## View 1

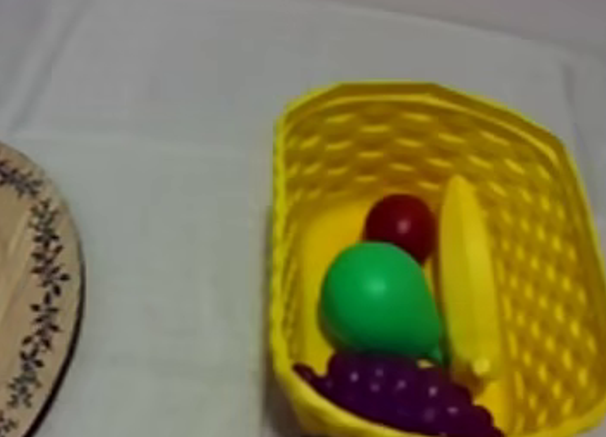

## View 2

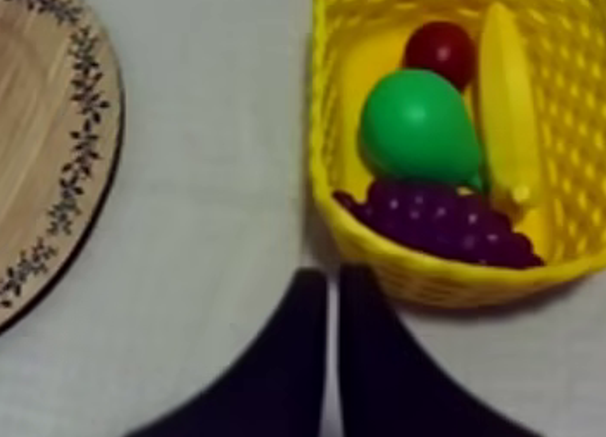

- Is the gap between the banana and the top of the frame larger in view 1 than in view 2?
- yes
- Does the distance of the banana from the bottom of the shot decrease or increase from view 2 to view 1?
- decrease
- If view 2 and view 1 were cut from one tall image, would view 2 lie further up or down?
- down
